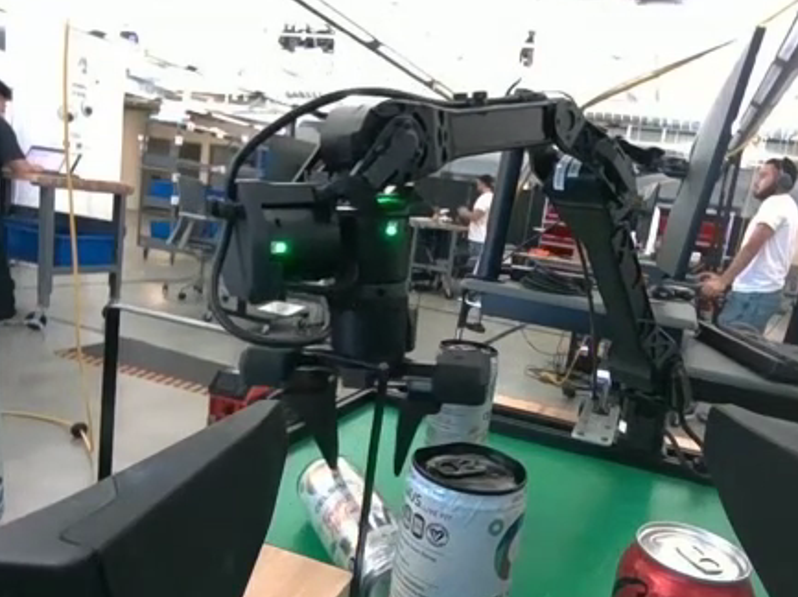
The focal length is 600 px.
1. Splitting the photo into two halves along a vertical line through the gripper, is the red can at column 682, row 594 found in the left or right part?
a: left
b: right
b
2. From the camera's view, does putting your hand on the left side of the silver-topped can at column 330, row 487 and pushing move the silver-topped can at column 330, row 487 toward the dark lid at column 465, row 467?
a: no
b: yes
b
3. In a frame centered on the dark lid with image x pointing right, is the x coordinate of the red can at column 682, row 594 positive or negative?
a: positive
b: negative
a
4. In a re-render with exponential distance fog, which would show weaker contrast, the silver-topped can at column 330, row 487 or the red can at column 682, row 594?
a: the red can
b: the silver-topped can
b
5. Suppose both were swapped for identical balls at the same spots. Which ball would appear larger, the black-topped can at column 461, row 520 or the silver-topped can at column 330, row 487?
a: the silver-topped can
b: the black-topped can
b
6. If the black-topped can at column 461, row 520 and the silver-topped can at column 330, row 487 were accidentally swapped, on which side of the silver-topped can at column 330, row 487 would the black-topped can at column 461, row 520 then be, left or right?
a: right
b: left
b
